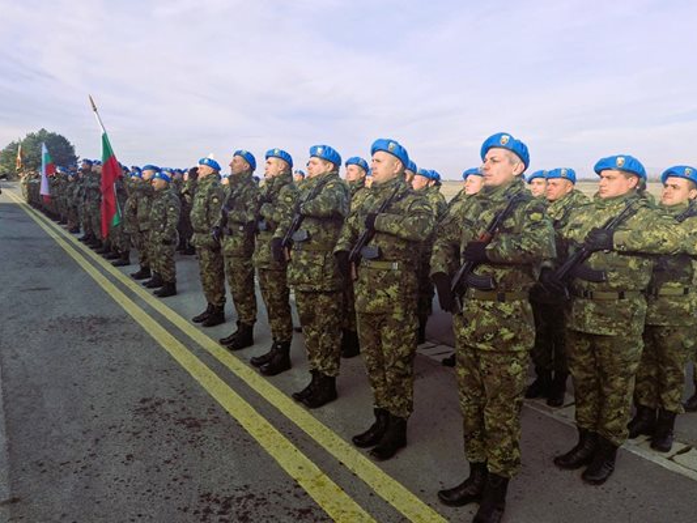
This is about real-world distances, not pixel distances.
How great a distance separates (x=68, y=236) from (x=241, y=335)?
11.6 meters

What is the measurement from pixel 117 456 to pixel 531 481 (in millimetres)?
2548

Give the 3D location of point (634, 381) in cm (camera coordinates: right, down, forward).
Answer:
(198, 83, 339)

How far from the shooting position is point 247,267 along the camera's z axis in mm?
5525

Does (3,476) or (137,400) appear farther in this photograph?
(137,400)

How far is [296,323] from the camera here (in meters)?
6.37

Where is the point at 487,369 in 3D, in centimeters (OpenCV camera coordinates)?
(76, 59, 269)

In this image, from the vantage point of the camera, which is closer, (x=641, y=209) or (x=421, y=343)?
(x=641, y=209)

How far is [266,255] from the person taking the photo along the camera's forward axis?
4.84 metres

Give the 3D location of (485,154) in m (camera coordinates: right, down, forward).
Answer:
(0.81, -0.63, 2.89)

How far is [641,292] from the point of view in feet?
10.7

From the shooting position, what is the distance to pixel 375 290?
336 centimetres

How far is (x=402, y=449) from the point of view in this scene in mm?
3306

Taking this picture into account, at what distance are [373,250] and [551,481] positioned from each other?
5.90 feet

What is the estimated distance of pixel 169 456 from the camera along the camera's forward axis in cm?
309

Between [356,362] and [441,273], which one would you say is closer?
[441,273]

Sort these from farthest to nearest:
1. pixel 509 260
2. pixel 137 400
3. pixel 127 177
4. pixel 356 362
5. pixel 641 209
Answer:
pixel 127 177 > pixel 356 362 > pixel 137 400 > pixel 641 209 > pixel 509 260

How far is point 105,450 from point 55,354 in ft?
6.98

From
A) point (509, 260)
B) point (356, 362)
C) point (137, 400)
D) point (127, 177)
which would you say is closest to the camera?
point (509, 260)

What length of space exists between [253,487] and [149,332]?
3346mm

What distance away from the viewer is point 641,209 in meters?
3.02

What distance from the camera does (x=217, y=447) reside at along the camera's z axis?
321 centimetres

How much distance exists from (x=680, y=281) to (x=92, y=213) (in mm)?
12159
